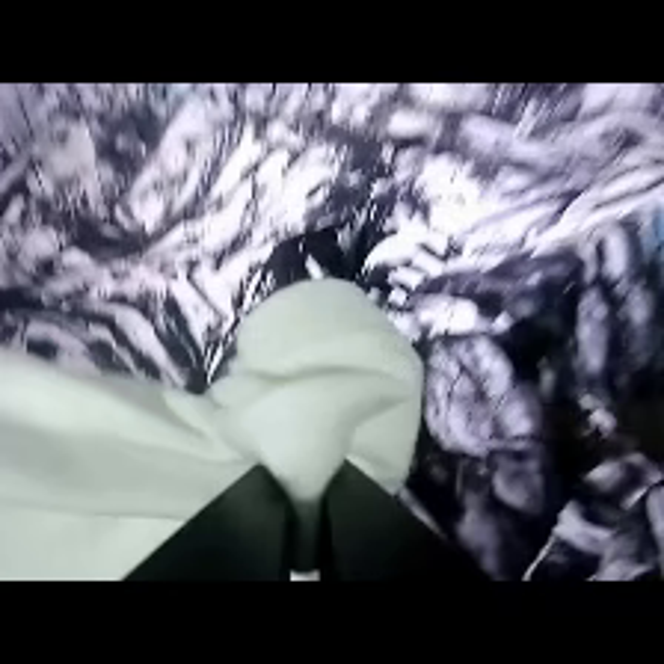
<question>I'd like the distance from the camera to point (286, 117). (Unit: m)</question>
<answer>0.484 metres</answer>
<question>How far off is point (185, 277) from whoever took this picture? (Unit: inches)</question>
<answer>19.0 inches</answer>
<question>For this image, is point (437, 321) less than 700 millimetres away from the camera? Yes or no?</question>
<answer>yes</answer>
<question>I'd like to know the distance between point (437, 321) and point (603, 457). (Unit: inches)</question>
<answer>5.1 inches</answer>
